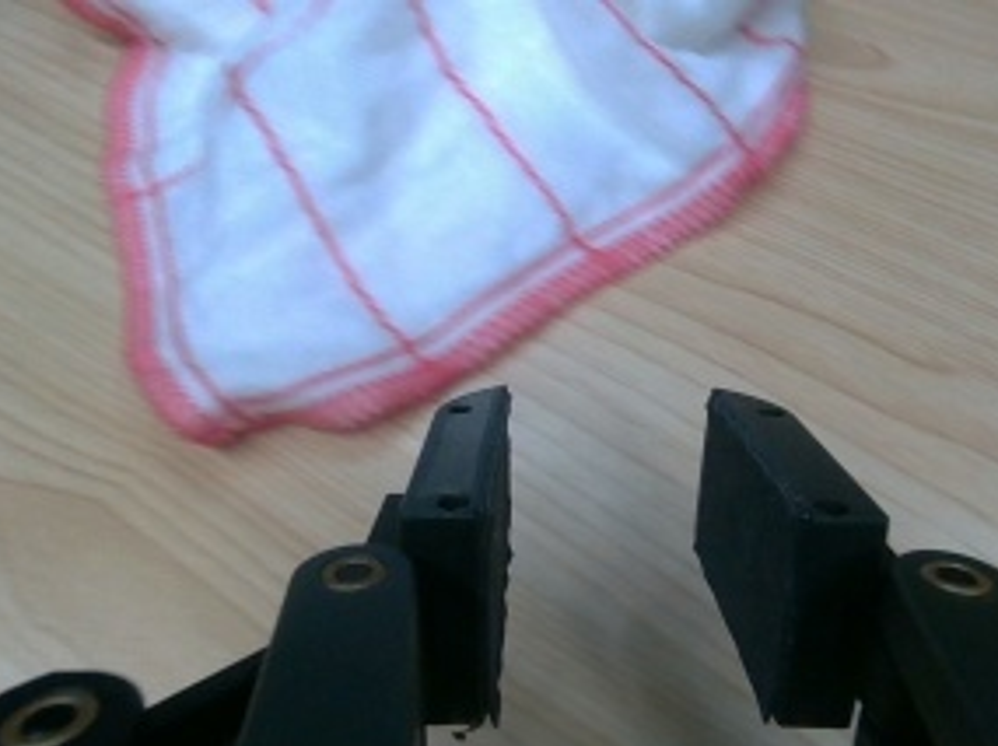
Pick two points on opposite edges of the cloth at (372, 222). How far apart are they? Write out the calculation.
Actual size ≈ 14.3 cm
Edges: (117, 222), (712, 222)
Size in pixels = 712 - 117 = 595 px
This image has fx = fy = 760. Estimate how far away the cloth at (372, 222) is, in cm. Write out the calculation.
Depth = focal length * actual size / size in pixels = 760 * 14.3 / 595 = 18.3 cm
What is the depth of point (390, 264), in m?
0.17
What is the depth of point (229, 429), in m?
0.15
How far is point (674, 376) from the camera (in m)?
0.16
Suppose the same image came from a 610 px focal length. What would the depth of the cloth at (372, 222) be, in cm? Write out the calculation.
Depth = focal length * actual size / size in pixels = 610 * 14.3 / 595 = 14.7 cm
